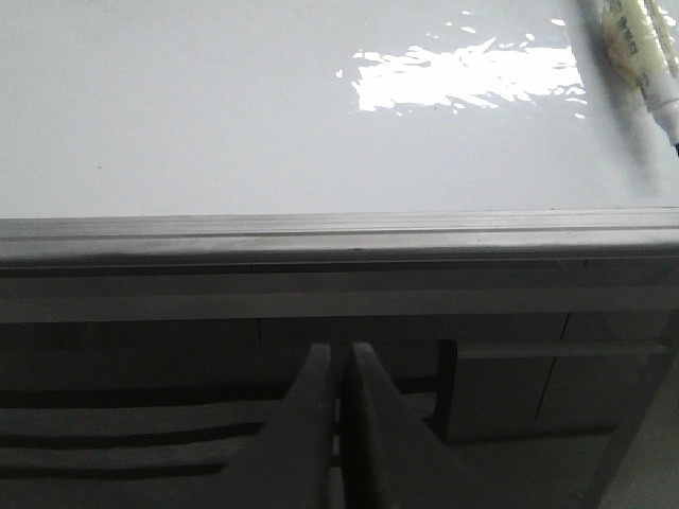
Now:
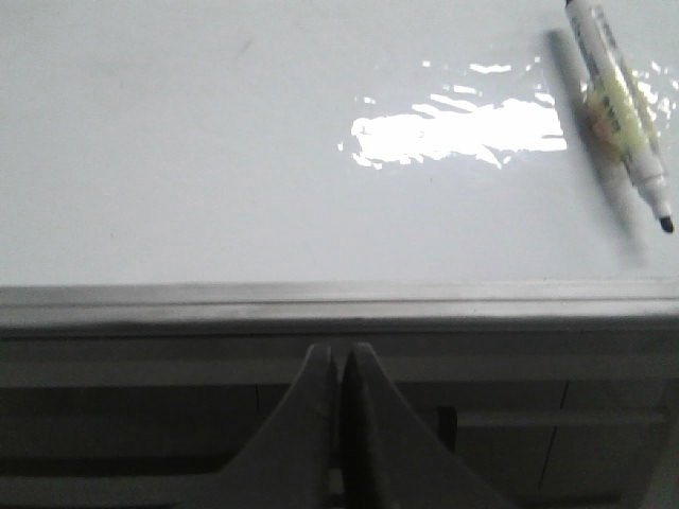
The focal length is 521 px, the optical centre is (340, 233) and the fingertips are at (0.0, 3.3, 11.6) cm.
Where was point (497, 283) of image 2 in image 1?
[502, 213]
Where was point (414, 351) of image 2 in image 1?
[414, 283]
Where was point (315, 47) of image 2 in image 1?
out of view
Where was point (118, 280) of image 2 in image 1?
[108, 212]
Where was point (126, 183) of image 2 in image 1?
[112, 114]
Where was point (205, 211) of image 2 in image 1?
[196, 142]
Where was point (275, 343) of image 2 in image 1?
[272, 275]
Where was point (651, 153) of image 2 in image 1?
[670, 75]
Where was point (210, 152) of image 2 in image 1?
[200, 80]
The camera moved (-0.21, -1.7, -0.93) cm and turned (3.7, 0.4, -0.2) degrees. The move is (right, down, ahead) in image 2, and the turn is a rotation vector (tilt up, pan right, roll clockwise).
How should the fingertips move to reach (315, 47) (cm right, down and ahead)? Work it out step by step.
Same point in image 1: out of view, so can't triangulate
Depth by eye ≈ 28.6 cm
Right of the camera = (x − centre x) × depth ÷ focal length = (315 − 340) × 28.6 ÷ 521 = -1.4 cm
Down from the camera = (y − centre y) × depth ÷ focal length = (47 − 233) × 28.6 ÷ 521 = -10.2 cm
Offset = (right, down, depth) − fingertips = (-1.4, -10.2, 28.6) − (0.0, 3.3, 11.6) = (-1.4, -13.5, 17.0) cm
Would closing now pinch that exact spot? no
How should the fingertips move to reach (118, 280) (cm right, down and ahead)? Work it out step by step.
Same point in image 1: (108, 212)
Lens distortion: small
Corrected for the turn = (108, 212) rotated by (-3.7, -0.4, 0.2) degrees = (104, 245)
Disparity in y = 245 − 280 = -35 px
Pixels from centre = 245 − 233 = 12 px
Depth = (focal length × move down − pixels from centre × move ahead) ÷ disparity = (521 × (-1.7) − 12 × (-0.93)) ÷ (-35) = (-885.7 − (-11.16)) ÷ (-35) = -874.54 ÷ (-35) = 25.0 cm
Right of the camera ≈ -10.5 cm
Down from the camera ≈ 2.2 cm
Offset = (right, down, depth) − fingertips = (-10.5, 2.2, 25.0) − (0.0, 3.3, 11.6) = (-10.5, -1.1, 13.4) cm
Would closing now pinch that exact spot? no
